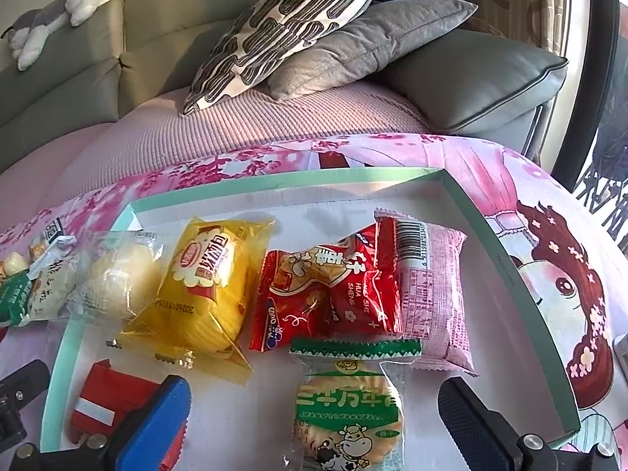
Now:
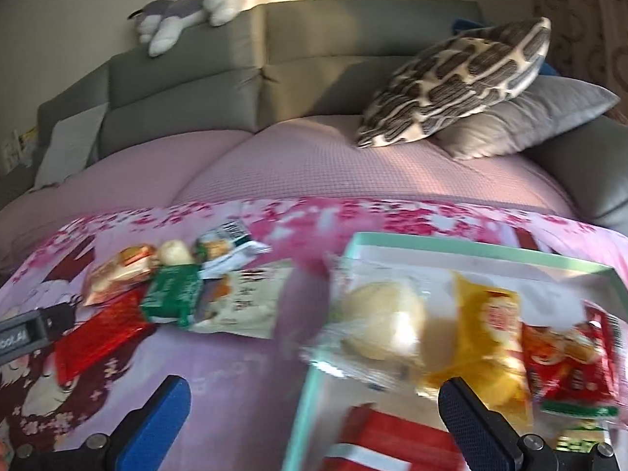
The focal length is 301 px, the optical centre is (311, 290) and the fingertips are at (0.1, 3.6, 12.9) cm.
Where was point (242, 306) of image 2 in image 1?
[45, 295]
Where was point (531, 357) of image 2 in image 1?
[269, 289]
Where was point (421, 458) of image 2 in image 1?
[122, 407]
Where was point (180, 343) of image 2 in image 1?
[17, 339]
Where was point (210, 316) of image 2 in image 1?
[29, 311]
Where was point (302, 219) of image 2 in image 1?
[111, 202]
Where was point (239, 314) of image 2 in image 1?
[44, 303]
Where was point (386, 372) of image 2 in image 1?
[116, 329]
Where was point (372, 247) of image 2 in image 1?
[144, 212]
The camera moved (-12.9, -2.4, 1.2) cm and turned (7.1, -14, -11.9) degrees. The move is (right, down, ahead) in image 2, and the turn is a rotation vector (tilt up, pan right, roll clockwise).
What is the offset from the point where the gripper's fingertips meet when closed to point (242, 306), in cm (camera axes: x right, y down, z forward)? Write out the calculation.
In image 1: (45, 295)
Lens distortion: too large to triangulate
Estimated depth ~ 22.6 cm
Right of the camera = (x - centre x) * depth / focal length = (242 - 311) * 22.6 / 301 = -5.2 cm
Down from the camera = (y - centre y) * depth / focal length = (306 - 290) * 22.6 / 301 = 1.2 cm
From the fingertips = (right, down, depth) - fingertips = (-5.2, 1.2, 22.6) - (0.1, 3.6, 12.9) = (-5.3, -2.4, 9.7) cm
Is that point where the fingertips would close? no
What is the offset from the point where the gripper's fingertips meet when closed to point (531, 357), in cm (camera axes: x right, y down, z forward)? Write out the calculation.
In image 1: (269, 289)
Lens distortion: too large to triangulate
Estimated depth ~ 15.5 cm
Right of the camera ~ 14.4 cm
Down from the camera ~ 4.4 cm
From the fingertips = (right, down, depth) - fingertips = (14.4, 4.4, 15.5) - (0.1, 3.6, 12.9) = (14.3, 0.8, 2.6) cm
Is that point where the fingertips would close? no
